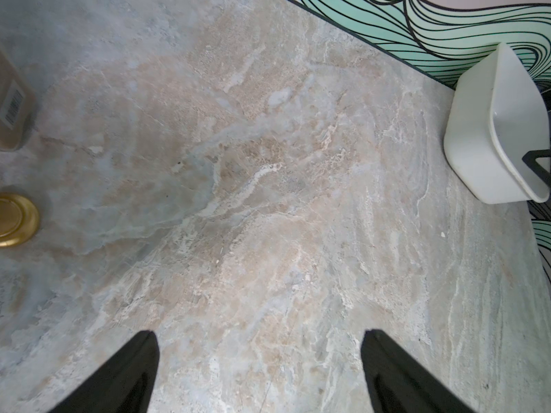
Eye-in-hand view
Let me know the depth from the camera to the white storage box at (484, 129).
approx. 34.5cm
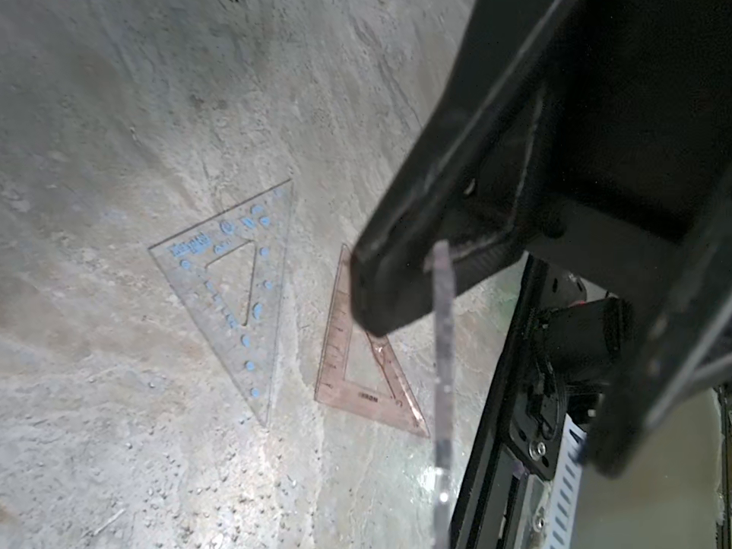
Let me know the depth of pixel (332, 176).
approx. 31.1cm
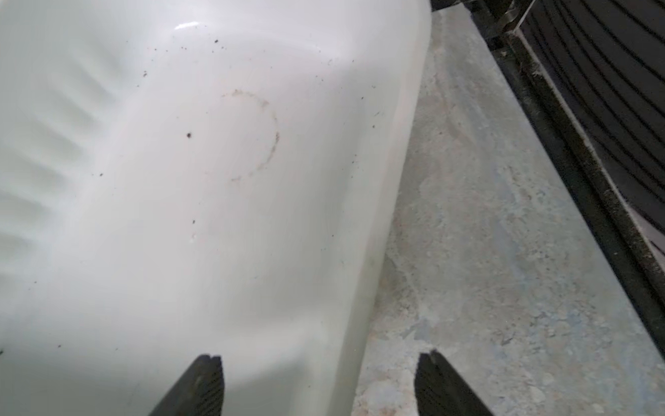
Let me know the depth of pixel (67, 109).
approx. 14.7cm
